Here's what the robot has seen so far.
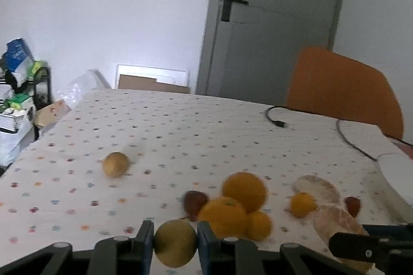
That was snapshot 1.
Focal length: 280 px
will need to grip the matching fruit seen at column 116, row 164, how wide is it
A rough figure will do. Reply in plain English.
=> 1 inch or so.
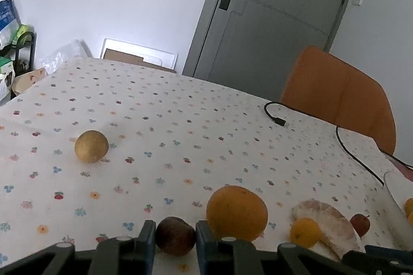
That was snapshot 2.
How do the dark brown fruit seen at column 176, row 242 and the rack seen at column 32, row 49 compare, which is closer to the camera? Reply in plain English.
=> The dark brown fruit, it seems.
